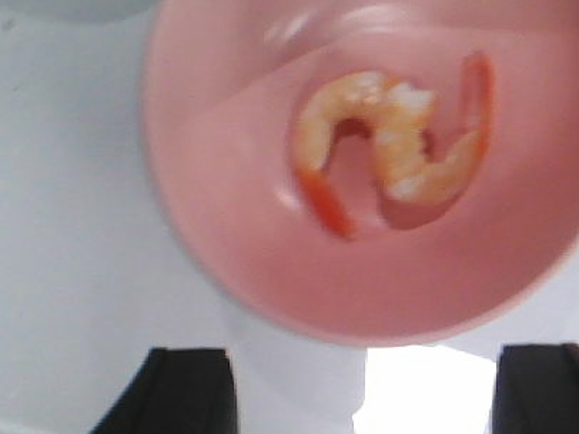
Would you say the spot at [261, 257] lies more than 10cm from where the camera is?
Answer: yep
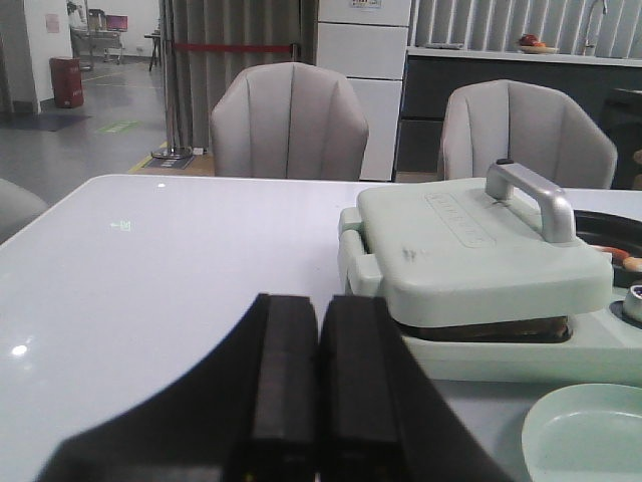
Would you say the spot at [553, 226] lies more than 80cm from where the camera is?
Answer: nope
